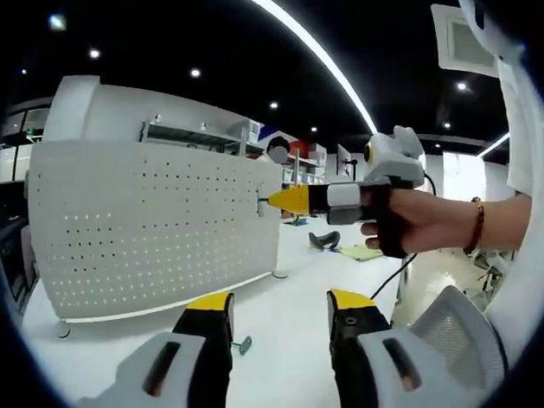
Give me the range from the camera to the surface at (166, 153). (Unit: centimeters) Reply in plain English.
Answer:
The surface at (166, 153) is at a depth of 32.4 cm.
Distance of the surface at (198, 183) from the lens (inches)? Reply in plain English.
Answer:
Measured from the camera, the surface at (198, 183) is 15.4 in away.
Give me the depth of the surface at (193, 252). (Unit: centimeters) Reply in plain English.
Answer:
The distance from the camera to the surface at (193, 252) is 39.2 cm.
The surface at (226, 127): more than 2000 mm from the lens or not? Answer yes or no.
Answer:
yes
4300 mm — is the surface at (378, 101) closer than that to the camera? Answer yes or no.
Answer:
yes
